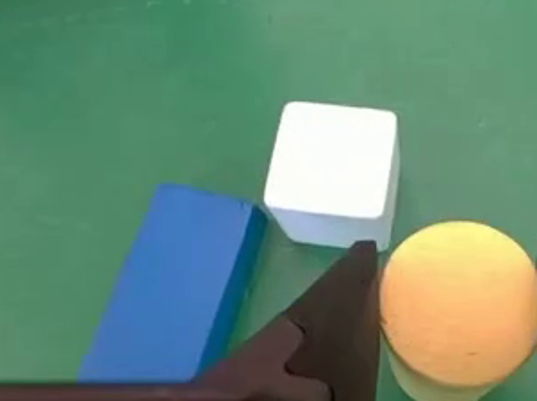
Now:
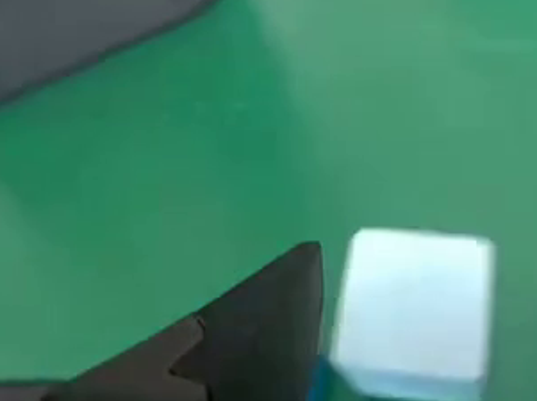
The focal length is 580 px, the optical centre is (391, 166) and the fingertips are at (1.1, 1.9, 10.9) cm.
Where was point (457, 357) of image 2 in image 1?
[367, 201]
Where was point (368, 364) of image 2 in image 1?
[292, 206]
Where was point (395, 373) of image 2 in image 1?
[315, 214]
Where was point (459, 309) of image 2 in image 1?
[369, 164]
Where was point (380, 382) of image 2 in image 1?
[303, 223]
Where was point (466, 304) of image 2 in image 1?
[375, 161]
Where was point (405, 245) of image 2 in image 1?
[326, 115]
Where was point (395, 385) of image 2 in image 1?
[315, 227]
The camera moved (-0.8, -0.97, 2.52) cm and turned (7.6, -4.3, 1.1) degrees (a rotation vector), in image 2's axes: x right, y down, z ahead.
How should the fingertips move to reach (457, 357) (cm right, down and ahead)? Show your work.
Same point in image 1: (367, 201)
Lens distortion: small
With the camera's turn undone = (367, 201) rotated by (-7.6, 4.3, -1.1) degrees = (412, 279)
Parallax in y = 279 - 357 = -78 px
Pixels from centre = 279 - 166 = 113 px
Depth = (focal length * move down - pixels from centre * move ahead) / parallax = (580 * (-0.97) - 113 * 2.52) / (-78) = (-562.6 - 284.76) / (-78) = -847.36 / (-78) = 10.9 cm
Right of the camera = (x - centre x) * depth / focal length = (457 - 391) * 10.9 / 580 = 1.2 cm
Down from the camera = (y - centre y) * depth / focal length = (357 - 166) * 10.9 / 580 = 3.6 cm
From the fingertips = (right, down, depth) - fingertips = (1.2, 3.6, 10.9) - (1.1, 1.9, 10.9) = (0.1, 1.7, 0.0) cm
Between the fingers? maybe
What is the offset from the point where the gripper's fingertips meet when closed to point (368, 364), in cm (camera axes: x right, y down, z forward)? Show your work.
Same point in image 1: (292, 206)
Lens distortion: small
With the camera's turn undone = (292, 206) rotated by (-7.6, 4.3, -1.1) degrees = (337, 285)
Parallax in y = 285 - 364 = -79 px
Pixels from centre = 285 - 166 = 119 px
Depth = (focal length * move down - pixels from centre * move ahead) / parallax = (580 * (-0.97) - 119 * 2.52) / (-79) = (-562.6 - 299.88) / (-79) = -862.48 / (-79) = 10.9 cm
Right of the camera = (x - centre x) * depth / focal length = (368 - 391) * 10.9 / 580 = -0.4 cm
Down from the camera = (y - centre y) * depth / focal length = (364 - 166) * 10.9 / 580 = 3.7 cm
From the fingertips = (right, down, depth) - fingertips = (-0.4, 3.7, 10.9) - (1.1, 1.9, 10.9) = (-1.5, 1.8, 0.0) cm
Between the fingers? maybe
